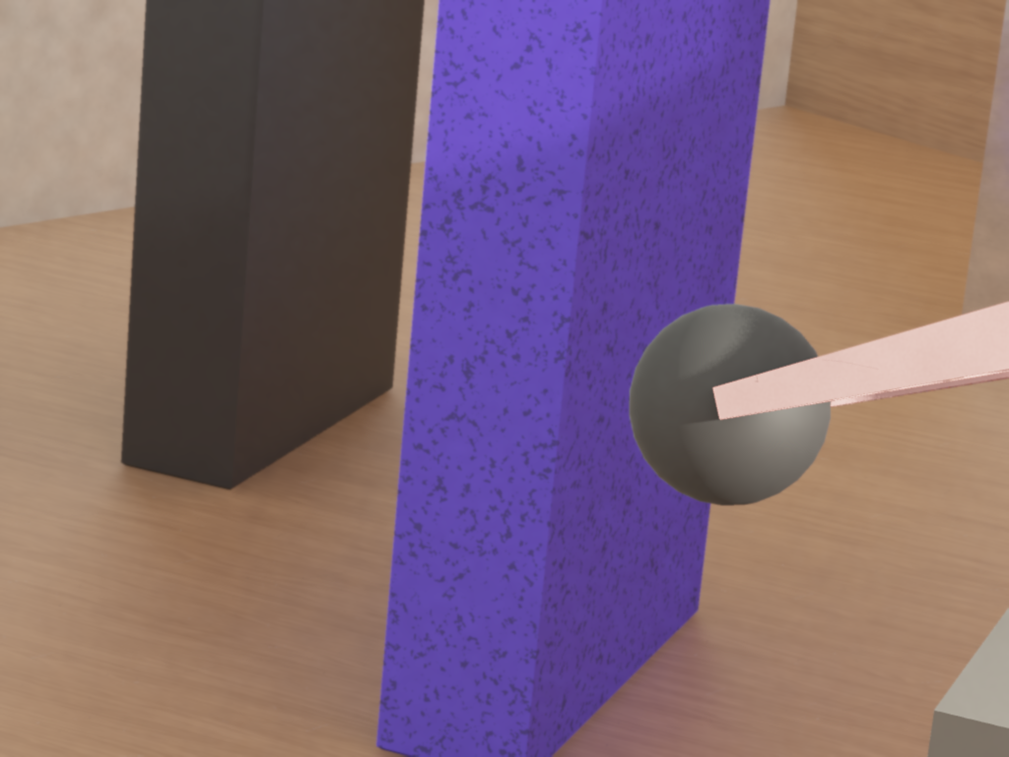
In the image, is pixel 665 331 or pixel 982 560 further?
pixel 982 560

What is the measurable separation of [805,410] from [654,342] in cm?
3.9

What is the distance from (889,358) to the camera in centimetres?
67.0

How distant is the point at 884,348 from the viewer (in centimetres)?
67.0

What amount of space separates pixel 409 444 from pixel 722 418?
6.561 feet

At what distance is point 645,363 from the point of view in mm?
708

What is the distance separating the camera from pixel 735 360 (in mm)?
695

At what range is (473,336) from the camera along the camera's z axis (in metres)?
2.631

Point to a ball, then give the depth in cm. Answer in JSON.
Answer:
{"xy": [691, 411], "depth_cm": 69.5}

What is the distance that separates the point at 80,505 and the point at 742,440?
104.30 inches

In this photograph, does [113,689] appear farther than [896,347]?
Yes

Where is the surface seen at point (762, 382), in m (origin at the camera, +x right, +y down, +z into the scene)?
(0.057, 0.001, 0.682)

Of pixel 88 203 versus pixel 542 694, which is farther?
pixel 88 203

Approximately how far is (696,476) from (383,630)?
7.729 ft

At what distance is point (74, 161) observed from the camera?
4336 millimetres

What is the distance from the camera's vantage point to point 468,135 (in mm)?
2584

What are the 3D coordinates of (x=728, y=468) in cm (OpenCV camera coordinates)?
(5.1, 2.1, 69.8)

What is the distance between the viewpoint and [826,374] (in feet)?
2.217
